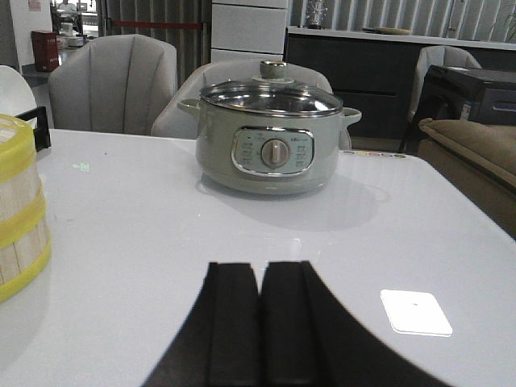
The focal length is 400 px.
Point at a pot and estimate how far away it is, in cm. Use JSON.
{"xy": [271, 137], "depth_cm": 56.0}
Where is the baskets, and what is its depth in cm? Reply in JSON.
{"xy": [20, 210], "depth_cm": 38.0}
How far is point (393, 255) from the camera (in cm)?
49.9
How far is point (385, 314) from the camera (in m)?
0.40
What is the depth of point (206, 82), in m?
1.01
